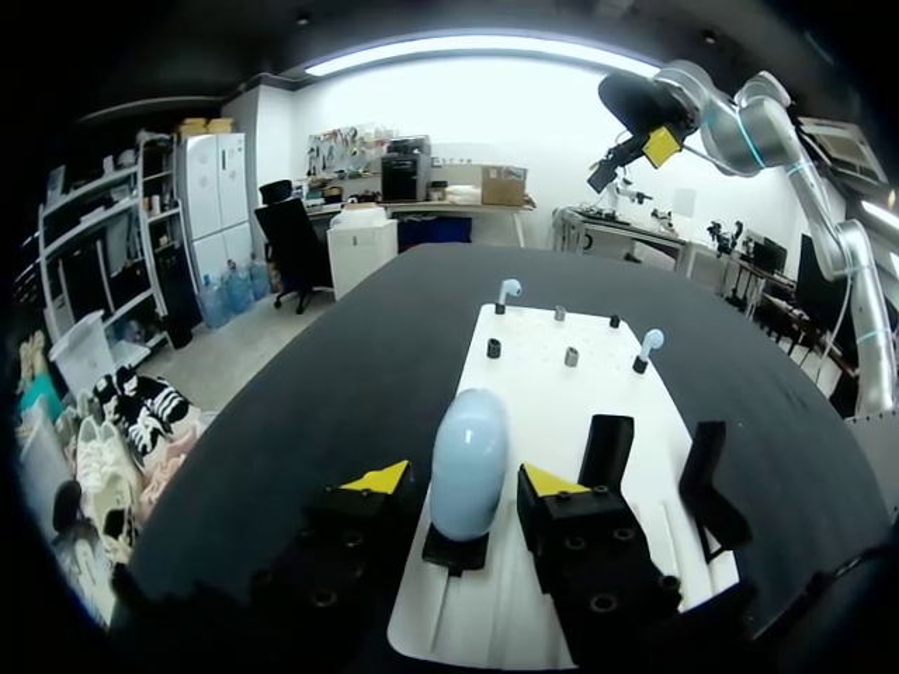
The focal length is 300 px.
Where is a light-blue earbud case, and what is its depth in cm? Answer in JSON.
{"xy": [467, 465], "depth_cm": 8.1}
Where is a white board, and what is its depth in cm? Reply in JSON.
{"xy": [562, 395], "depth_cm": 18.9}
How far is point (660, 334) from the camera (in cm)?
19.8
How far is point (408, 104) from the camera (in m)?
2.215
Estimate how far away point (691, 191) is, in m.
1.834
